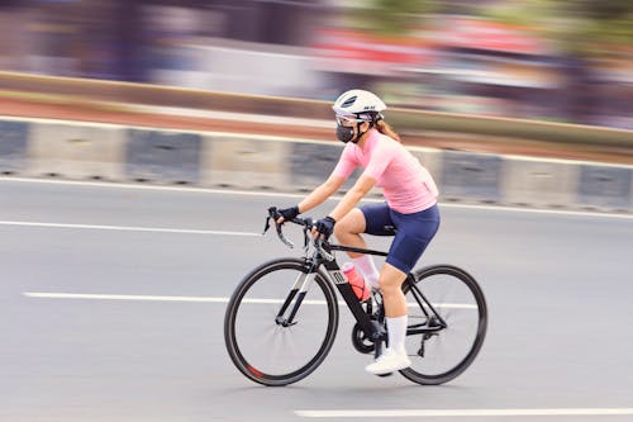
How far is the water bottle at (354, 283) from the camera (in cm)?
618.4
